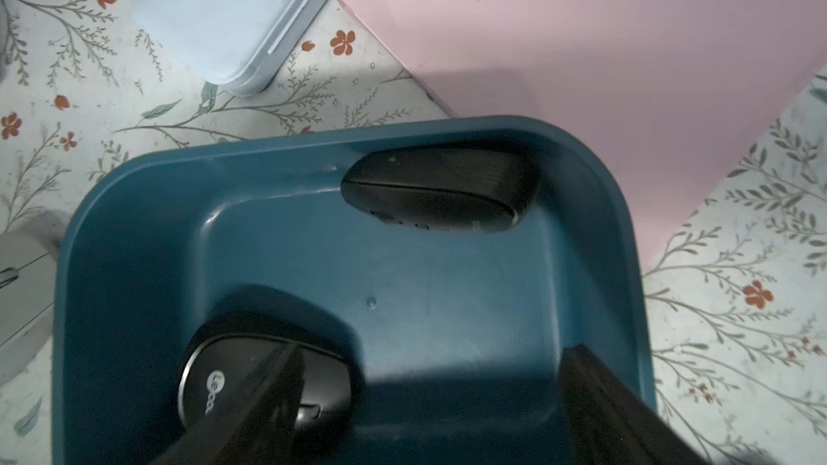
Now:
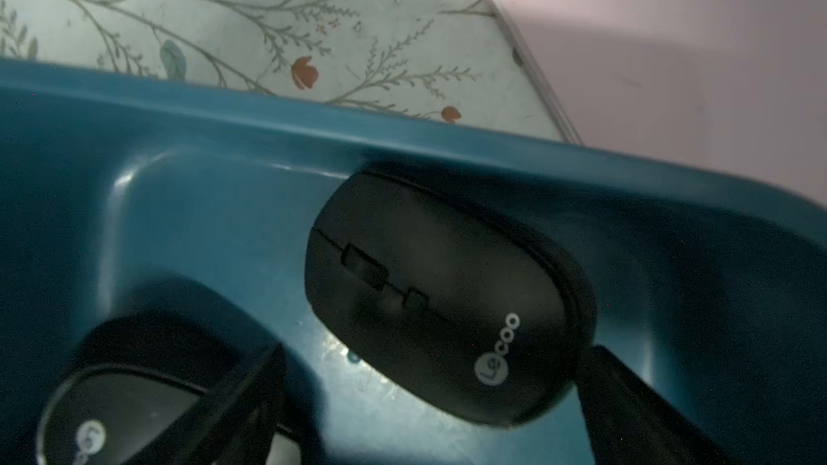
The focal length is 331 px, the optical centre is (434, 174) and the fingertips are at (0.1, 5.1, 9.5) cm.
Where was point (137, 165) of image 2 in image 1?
[212, 217]
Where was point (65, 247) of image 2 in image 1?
[176, 277]
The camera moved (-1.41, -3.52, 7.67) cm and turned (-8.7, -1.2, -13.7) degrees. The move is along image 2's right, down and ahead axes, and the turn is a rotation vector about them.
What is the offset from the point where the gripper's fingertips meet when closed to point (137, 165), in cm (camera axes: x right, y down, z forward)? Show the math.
In image 1: (212, 217)
Lens distortion: small
Without the rotation = (212, 217) rotated by (8.7, 1.2, 13.7) degrees = (223, 114)
Disparity in x = 223 - 137 = 86 px
Pixels from centre = 223 - 434 = -211 px
Depth = (focal length * move right - pixels from centre * move ahead) / disparity = (331 * (-1.41) - (-211) * 7.67) / 86 = (-466.71 - (-1618.37)) / 86 = 1151.66 / 86 = 13.4 cm
Right of the camera = (x - centre x) * depth / focal length = (137 - 434) * 13.4 / 331 = -12.0 cm
Down from the camera = (y - centre y) * depth / focal length = (165 - 174) * 13.4 / 331 = -0.4 cm
Offset = (right, down, depth) - fingertips = (-12.0, -0.4, 13.4) - (0.1, 5.1, 9.5) = (-12.1, -5.5, 3.9) cm
Is that point where the fingertips would close? no
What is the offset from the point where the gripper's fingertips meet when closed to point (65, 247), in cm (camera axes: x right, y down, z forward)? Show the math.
In image 1: (176, 277)
Lens distortion: small
Without the rotation = (176, 277) rotated by (8.7, 1.2, 13.7) degrees = (182, 163)
Disparity in x = 182 - 65 = 117 px
Pixels from centre = 182 - 434 = -252 px
Depth = (focal length * move right - pixels from centre * move ahead) / disparity = (331 * (-1.41) - (-252) * 7.67) / 117 = (-466.71 - (-1932.84)) / 117 = 1466.13 / 117 = 12.5 cm
Right of the camera ≈ -14.0 cm
Down from the camera ≈ 2.6 cm
Offset = (right, down, depth) - fingertips = (-14.0, 2.6, 12.5) - (0.1, 5.1, 9.5) = (-14.1, -2.5, 3.0) cm
Is that point where the fingertips would close? no
